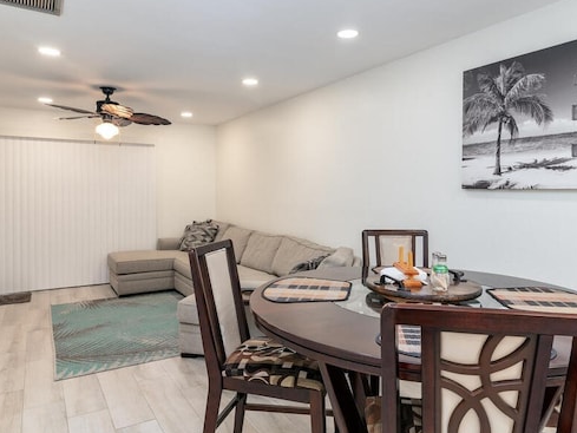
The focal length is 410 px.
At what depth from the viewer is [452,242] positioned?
2990mm

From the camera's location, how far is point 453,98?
291 cm

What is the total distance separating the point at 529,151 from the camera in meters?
2.44

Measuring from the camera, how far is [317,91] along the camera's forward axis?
4.28 metres

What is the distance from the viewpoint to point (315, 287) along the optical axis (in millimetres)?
2019

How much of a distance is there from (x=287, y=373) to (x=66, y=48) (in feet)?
9.45

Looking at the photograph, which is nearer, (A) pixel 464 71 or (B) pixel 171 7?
(B) pixel 171 7

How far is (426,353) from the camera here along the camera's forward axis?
0.93 m

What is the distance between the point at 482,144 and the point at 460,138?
20 cm

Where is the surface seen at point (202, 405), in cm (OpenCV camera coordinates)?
(-52, 115, 256)

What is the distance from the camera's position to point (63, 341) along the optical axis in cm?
363

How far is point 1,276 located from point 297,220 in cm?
386

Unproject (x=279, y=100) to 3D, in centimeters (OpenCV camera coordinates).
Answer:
(-11, -140, 490)

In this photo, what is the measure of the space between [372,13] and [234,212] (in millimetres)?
4209

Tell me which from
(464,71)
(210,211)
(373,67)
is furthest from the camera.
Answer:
(210,211)

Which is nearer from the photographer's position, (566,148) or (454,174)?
(566,148)

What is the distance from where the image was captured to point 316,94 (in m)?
4.30

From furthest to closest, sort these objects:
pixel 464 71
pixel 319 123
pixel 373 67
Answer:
1. pixel 319 123
2. pixel 373 67
3. pixel 464 71

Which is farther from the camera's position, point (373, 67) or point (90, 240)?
point (90, 240)

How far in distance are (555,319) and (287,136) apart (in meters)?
4.20

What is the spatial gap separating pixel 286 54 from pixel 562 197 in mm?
2175

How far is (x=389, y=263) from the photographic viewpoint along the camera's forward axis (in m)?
2.86

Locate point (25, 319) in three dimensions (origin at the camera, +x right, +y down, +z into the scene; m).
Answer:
(-2.68, 1.04, 4.29)
